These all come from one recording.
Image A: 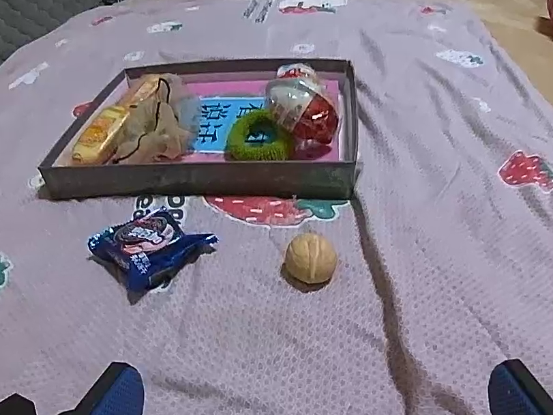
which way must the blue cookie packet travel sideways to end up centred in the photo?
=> right
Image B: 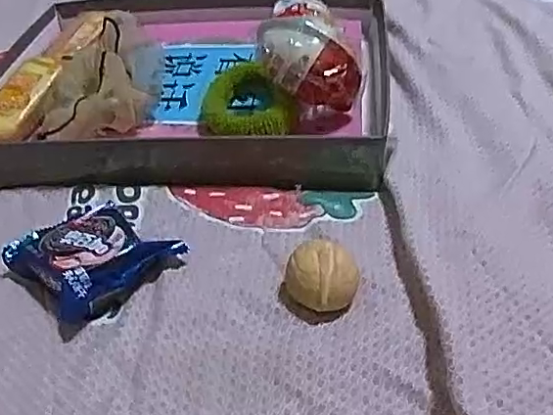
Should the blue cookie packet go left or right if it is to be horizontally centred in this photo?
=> right
